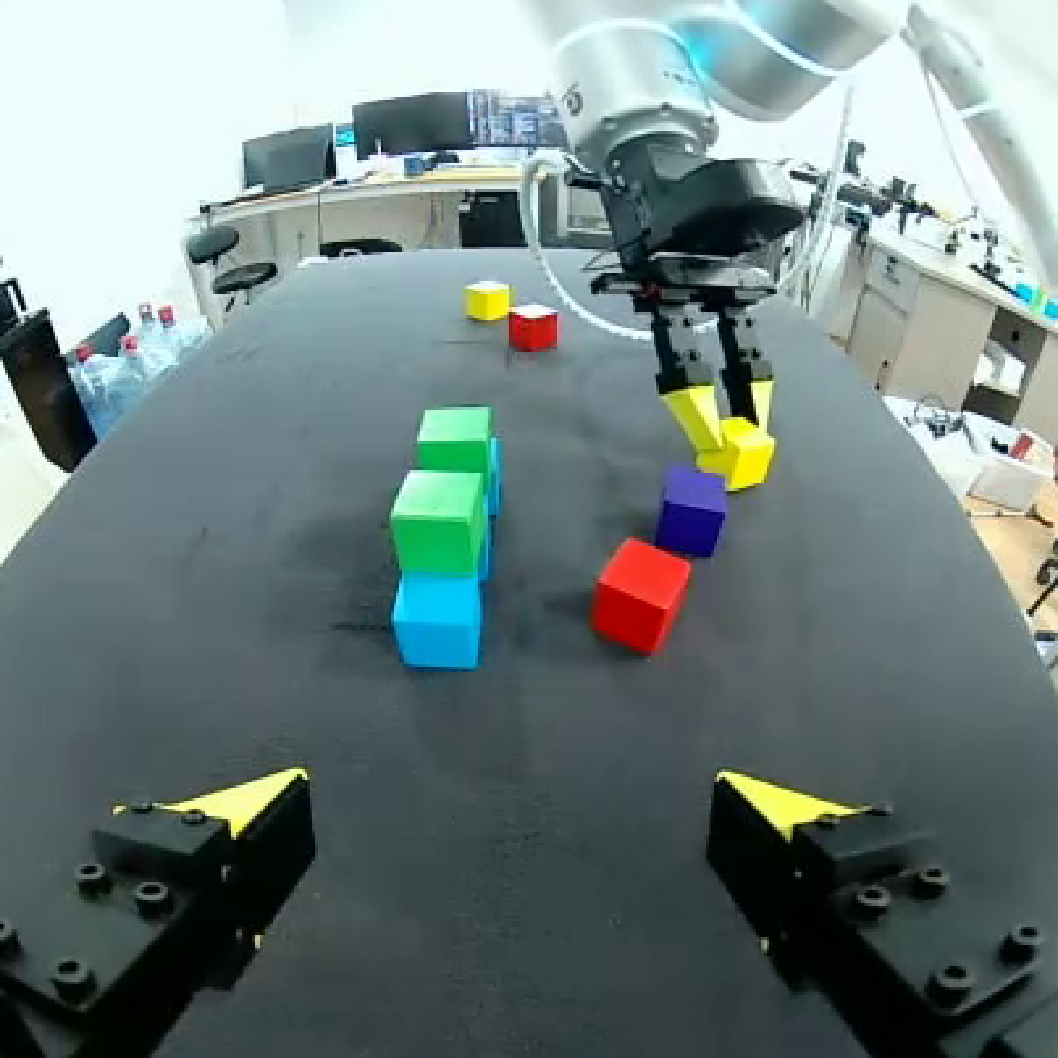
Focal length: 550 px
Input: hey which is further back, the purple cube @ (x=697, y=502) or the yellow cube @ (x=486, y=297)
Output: yellow cube
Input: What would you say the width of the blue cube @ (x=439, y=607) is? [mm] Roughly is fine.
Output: 33
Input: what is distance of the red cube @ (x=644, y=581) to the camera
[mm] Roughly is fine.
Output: 214
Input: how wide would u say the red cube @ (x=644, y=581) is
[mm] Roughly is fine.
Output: 33
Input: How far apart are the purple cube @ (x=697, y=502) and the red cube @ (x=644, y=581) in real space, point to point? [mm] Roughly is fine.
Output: 60
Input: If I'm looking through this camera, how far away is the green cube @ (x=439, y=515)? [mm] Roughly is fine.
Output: 197
